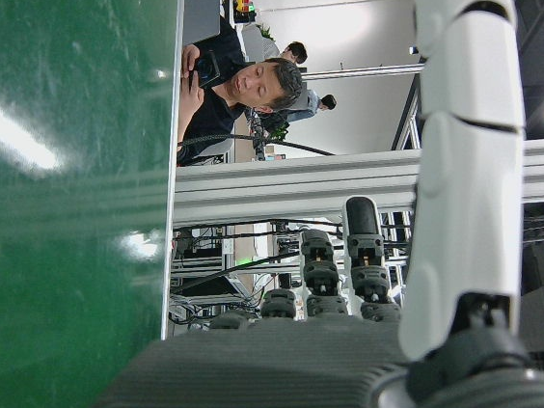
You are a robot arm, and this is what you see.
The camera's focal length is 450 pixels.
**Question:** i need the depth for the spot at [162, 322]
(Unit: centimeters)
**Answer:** approximately 29.3 cm

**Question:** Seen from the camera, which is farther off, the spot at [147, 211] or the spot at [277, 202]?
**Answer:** the spot at [277, 202]

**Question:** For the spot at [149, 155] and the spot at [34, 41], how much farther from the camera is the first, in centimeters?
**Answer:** approximately 12.6 cm

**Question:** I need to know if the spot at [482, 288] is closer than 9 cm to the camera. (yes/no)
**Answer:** yes

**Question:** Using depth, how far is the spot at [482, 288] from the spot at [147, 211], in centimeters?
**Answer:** approximately 24.0 cm

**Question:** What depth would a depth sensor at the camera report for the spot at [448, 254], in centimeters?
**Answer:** approximately 6.5 cm

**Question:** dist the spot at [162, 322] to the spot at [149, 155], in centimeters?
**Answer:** approximately 10.8 cm

